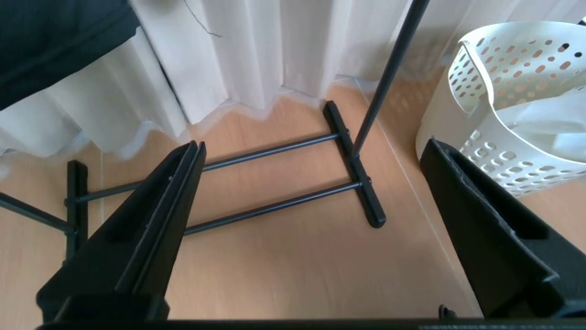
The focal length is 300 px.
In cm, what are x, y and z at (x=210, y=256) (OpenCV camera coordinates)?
(-20.4, 23.1, 77.9)

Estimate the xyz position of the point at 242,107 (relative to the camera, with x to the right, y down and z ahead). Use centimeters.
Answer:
(-15.2, -19.5, 98.1)

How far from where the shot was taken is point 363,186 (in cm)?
84.2

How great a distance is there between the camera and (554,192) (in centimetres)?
85.5

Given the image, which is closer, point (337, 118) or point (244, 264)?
point (244, 264)

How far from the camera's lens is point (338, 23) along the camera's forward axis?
79.7 centimetres

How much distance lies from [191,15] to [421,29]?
67.7cm

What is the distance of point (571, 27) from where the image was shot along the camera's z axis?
0.714 metres

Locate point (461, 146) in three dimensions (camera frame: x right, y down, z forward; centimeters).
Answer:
(39.3, -4.8, 67.2)

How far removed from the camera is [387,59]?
95.5 centimetres

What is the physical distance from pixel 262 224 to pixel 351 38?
61.2 centimetres

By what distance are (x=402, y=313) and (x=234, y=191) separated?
53.4 centimetres

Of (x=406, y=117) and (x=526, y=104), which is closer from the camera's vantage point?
(x=526, y=104)

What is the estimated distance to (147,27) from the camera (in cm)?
61.3

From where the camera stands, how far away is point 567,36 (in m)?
0.727

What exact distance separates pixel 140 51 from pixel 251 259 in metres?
0.553

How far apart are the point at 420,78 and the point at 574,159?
23.39 inches

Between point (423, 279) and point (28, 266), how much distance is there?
40.01 inches

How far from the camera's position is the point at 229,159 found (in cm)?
90.2

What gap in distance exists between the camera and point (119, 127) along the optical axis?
85.2 cm
